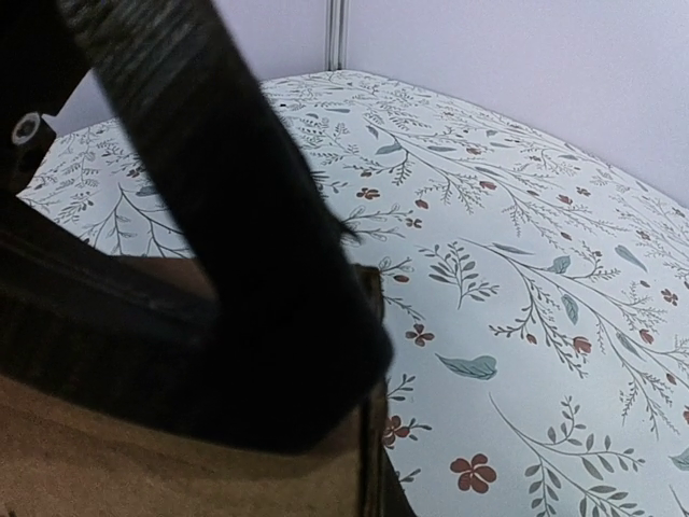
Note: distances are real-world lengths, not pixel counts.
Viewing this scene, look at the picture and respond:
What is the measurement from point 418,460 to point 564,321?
113 millimetres

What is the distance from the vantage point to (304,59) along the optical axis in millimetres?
645

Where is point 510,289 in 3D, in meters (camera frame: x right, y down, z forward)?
(0.092, 0.018, 0.190)

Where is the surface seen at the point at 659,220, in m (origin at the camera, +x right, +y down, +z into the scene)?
(0.309, -0.036, 0.270)

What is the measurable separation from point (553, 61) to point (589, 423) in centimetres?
44.7

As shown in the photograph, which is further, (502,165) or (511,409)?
(502,165)

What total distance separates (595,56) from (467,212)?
0.32 m

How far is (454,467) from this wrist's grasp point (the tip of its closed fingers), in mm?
50

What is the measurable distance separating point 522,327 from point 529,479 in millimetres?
79

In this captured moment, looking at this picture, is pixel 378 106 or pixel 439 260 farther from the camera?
pixel 378 106

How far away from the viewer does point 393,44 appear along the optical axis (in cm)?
57.0

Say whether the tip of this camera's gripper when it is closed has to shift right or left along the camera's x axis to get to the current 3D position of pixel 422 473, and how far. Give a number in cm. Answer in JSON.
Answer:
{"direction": "right", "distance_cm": 2.6}

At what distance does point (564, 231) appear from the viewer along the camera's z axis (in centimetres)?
24.1

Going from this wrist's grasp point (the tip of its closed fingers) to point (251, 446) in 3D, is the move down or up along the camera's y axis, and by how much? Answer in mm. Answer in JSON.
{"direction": "up", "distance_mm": 35}

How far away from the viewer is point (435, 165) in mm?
310

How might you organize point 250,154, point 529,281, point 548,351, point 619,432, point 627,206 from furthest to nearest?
point 627,206
point 529,281
point 548,351
point 619,432
point 250,154

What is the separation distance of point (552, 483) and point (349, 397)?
0.429 feet

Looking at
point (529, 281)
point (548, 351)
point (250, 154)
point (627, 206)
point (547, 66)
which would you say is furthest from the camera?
point (547, 66)

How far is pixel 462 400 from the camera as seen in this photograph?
0.14 meters

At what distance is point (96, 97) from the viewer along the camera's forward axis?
16.63 inches

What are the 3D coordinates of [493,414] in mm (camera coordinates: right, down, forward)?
(60, 64, 132)

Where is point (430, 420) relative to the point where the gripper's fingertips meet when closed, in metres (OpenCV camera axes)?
(0.031, 0.011, 0.038)

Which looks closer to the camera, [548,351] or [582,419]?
[582,419]

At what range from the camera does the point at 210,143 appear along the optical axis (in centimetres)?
2.2

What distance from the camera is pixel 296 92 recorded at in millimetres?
499

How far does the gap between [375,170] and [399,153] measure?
0.154ft

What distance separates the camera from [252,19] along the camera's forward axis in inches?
20.85
